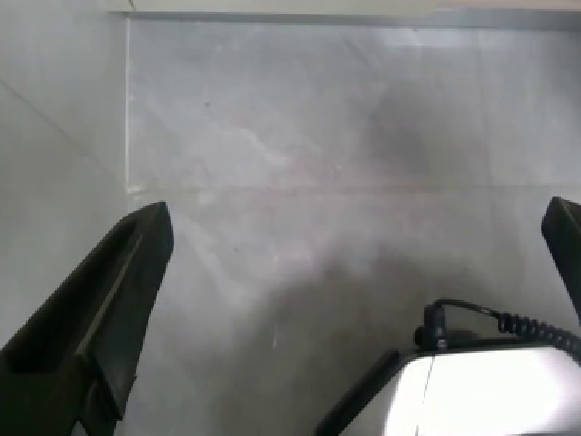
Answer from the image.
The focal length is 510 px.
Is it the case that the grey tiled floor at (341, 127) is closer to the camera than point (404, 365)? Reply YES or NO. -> NO
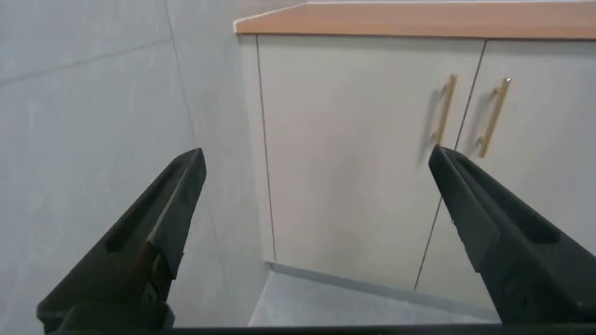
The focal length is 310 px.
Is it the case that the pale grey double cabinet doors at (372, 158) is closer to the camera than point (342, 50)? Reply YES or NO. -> NO
